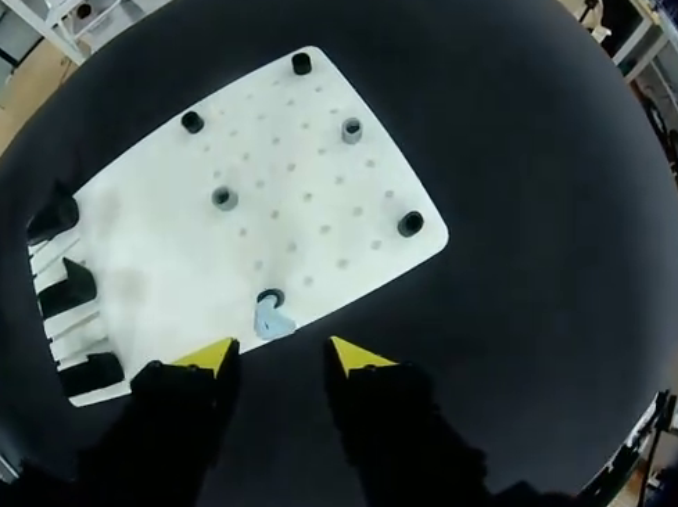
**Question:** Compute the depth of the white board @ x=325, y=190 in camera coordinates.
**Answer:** 16 cm

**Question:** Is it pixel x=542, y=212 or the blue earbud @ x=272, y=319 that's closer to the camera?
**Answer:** the blue earbud @ x=272, y=319

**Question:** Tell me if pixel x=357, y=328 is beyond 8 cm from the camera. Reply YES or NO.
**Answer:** YES

